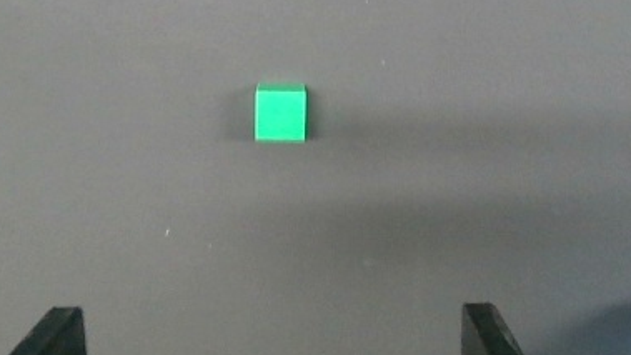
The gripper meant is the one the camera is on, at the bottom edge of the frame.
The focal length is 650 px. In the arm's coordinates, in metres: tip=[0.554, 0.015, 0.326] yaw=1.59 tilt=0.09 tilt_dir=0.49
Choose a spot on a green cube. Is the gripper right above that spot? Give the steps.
Green cube: pixel (280, 100)
Where the gripper would land: (284, 120)
Error right in the picture: about -0.002 m
Error up in the picture: about 0.014 m
Picture right, in the arm's axes = (cos(yaw), sin(yaw)) = (cos(1.59), sin(1.59)) = (-0.019, 1.000)
Picture up, in the arm's axes = (-sin(yaw), cos(yaw)) = (-1.000, -0.019)
Move = error right * picture right + error up * picture up = -0.002 * (-0.019, 1.000) + 0.014 * (-1.000, -0.019) = (-0.014, -0.002) m
New position = tip + move = (0.554, 0.015) + (-0.014, -0.002) = (0.540, 0.013) m
Distance to move = sqrt((-0.014)^2 + (-0.002)^2) = 0.014 m
Lined up (within 0.02 m)? 0.014 < 0.02, so yes
